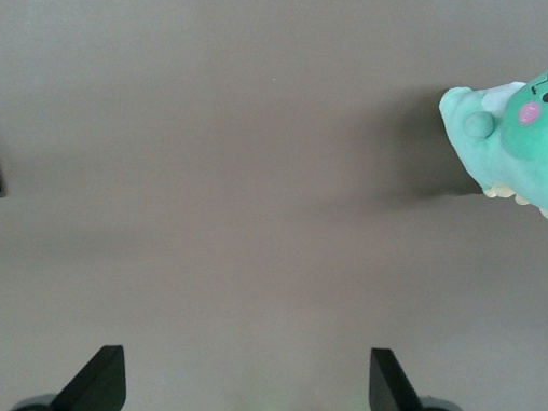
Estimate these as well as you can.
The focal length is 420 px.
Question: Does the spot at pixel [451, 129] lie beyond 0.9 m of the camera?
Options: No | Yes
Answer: No

